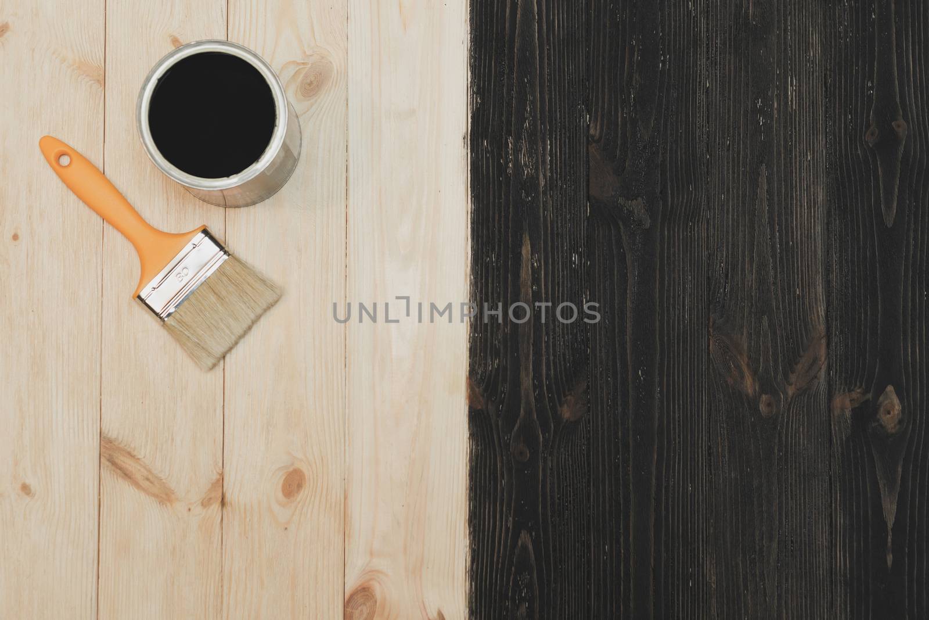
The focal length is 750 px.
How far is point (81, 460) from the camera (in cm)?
59.3
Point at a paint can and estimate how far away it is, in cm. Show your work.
Location: (218, 124)
Edge pixels: (162, 58), (278, 189)
Size in pixels = sqrt((278 - 162)^2 + (189 - 58)^2) = 175 px
Actual size ≈ 12.3 cm
Distance = focal length * actual size / size in pixels = 750 * 12.3 / 175 = 52.7 cm
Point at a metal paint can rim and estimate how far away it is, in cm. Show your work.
Location: (277, 110)
Edge pixels: (143, 82), (281, 147)
Size in pixels = sqrt((281 - 143)^2 + (147 - 82)^2) = 153 px
Actual size ≈ 10.5 cm
Distance = focal length * actual size / size in pixels = 750 * 10.5 / 153 = 51.5 cm
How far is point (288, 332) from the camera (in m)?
0.60
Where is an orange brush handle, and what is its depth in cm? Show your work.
Location: (115, 208)
Edge pixels: (41, 139), (169, 260)
Size in pixels = sqrt((169 - 41)^2 + (260 - 139)^2) = 176 px
Actual size ≈ 13.6 cm
Distance = focal length * actual size / size in pixels = 750 * 13.6 / 176 = 58.0 cm
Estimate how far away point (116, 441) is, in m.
0.59
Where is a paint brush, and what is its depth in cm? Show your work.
Location: (175, 266)
Edge pixels: (41, 139), (245, 333)
Size in pixels = sqrt((245 - 41)^2 + (333 - 139)^2) = 282 px
Actual size ≈ 21.7 cm
Distance = focal length * actual size / size in pixels = 750 * 21.7 / 282 = 57.7 cm
